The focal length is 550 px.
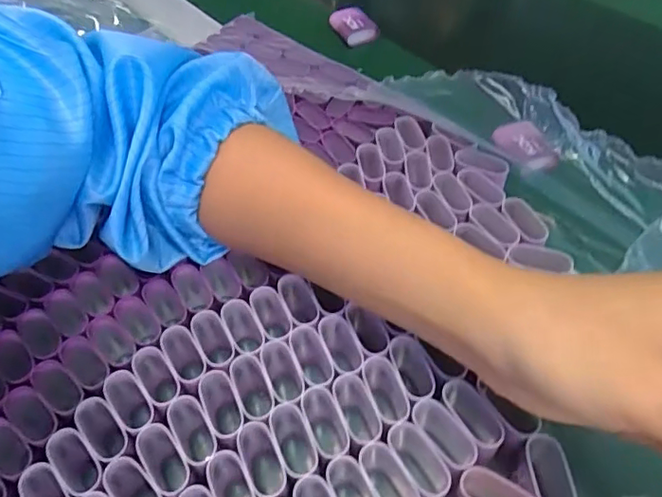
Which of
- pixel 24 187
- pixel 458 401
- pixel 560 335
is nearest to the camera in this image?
pixel 560 335

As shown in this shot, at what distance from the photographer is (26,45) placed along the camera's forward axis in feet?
0.78

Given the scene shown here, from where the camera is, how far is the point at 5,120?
217 mm

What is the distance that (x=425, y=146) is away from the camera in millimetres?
364

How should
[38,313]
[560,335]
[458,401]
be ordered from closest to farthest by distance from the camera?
[560,335]
[458,401]
[38,313]

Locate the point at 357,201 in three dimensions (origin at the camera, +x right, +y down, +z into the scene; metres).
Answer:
(0.012, -0.021, 0.243)

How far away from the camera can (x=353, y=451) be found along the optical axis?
0.24 m

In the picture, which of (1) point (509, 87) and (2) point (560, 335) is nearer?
(2) point (560, 335)

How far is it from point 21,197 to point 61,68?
0.195ft

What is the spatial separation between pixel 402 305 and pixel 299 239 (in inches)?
2.36

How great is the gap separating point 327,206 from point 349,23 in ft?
1.12

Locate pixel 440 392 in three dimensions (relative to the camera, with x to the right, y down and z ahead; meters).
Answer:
(0.052, 0.068, 0.260)

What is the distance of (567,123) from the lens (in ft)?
1.03

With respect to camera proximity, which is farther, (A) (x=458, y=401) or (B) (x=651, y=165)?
(B) (x=651, y=165)

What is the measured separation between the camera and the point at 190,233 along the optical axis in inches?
11.63

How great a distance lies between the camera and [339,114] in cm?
38.9

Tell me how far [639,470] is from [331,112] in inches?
11.05

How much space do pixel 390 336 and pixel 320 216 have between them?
74mm

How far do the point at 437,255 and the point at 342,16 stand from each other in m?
0.39

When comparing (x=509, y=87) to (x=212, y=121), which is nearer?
(x=212, y=121)

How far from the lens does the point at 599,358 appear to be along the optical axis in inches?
6.72

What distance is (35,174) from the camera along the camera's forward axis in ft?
0.75

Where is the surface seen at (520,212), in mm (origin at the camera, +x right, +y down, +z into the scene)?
(115, -21, 333)
